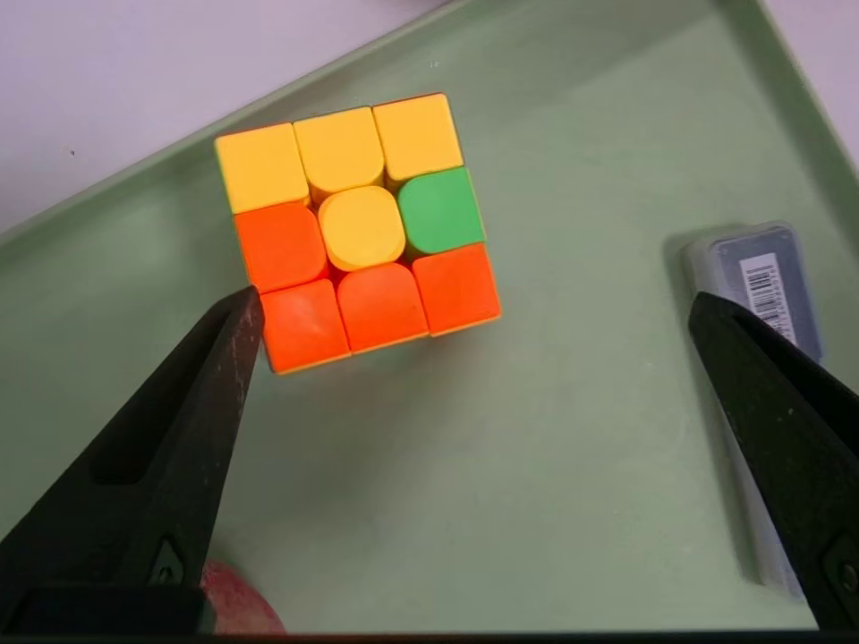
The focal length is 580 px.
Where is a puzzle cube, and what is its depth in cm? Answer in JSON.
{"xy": [359, 231], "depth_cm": 13.3}
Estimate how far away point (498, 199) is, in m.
0.195
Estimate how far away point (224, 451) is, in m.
0.099
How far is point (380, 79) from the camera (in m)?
0.192
